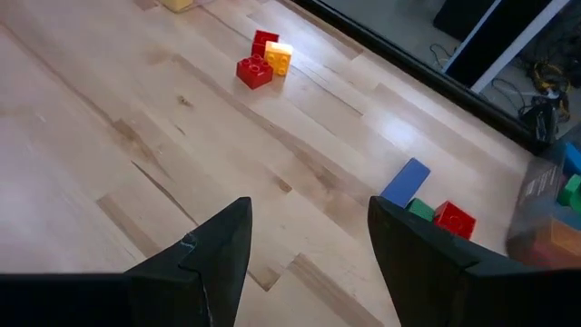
[request] For the blue block at (x=400, y=191) to come late in a sideways sweep across the picture, which side should the sweep start on, right or left?
(1) left (2) right
[reply] (1)
[request] Which way, left or right in the image, would the blue block at (x=400, y=191) be shoved if the yellow cube at (x=279, y=51) were pushed straight into it?
(1) left (2) right
[reply] (2)
